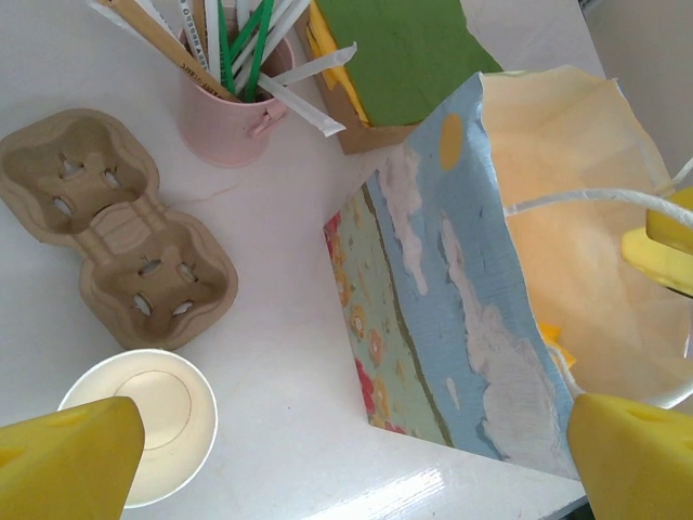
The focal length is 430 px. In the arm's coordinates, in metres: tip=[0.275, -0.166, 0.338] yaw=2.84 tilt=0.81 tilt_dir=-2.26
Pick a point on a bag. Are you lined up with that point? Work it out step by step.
Bag: pixel (448, 282)
Going straight down, the gripper lands at: (222, 394)
Offset right in the picture ≈ 0.107 m
Offset up in the picture ≈ 0.066 m
Picture right, in the arm's axes = (cos(yaw), sin(yaw)) = (cos(2.84), sin(2.84)) = (-0.955, 0.297)
Picture up, in the arm's axes = (-sin(yaw), cos(yaw)) = (-0.297, -0.955)
Move = offset right × picture right + offset up × picture up = 0.107 × (-0.955, 0.297) + 0.066 × (-0.297, -0.955) = (-0.122, -0.031) m
New position = tip + move = (0.275, -0.166) + (-0.122, -0.031) = (0.153, -0.197) m
Length of the move = √((-0.122)² + (-0.031)²) = 0.126 m
Lined up (within 0.02 m)? 0.126 ≥ 0.02, so no
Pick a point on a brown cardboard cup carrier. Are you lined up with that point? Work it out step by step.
Brown cardboard cup carrier: pixel (78, 179)
Going straight down, the gripper lands at: (222, 394)
Offset right in the picture ≈ -0.139 m
Offset up in the picture ≈ 0.183 m
Picture right, in the arm's axes = (cos(yaw), sin(yaw)) = (cos(2.84), sin(2.84)) = (-0.955, 0.297)
Picture up, in the arm's axes = (-sin(yaw), cos(yaw)) = (-0.297, -0.955)
Move = offset right × picture right + offset up × picture up = -0.139 × (-0.955, 0.297) + 0.183 × (-0.297, -0.955) = (0.078, -0.216) m
New position = tip + move = (0.275, -0.166) + (0.078, -0.216) = (0.353, -0.382) m
Length of the move = √(0.078² + (-0.216)²) = 0.230 m
Lined up (within 0.02 m)? 0.230 ≥ 0.02, so no
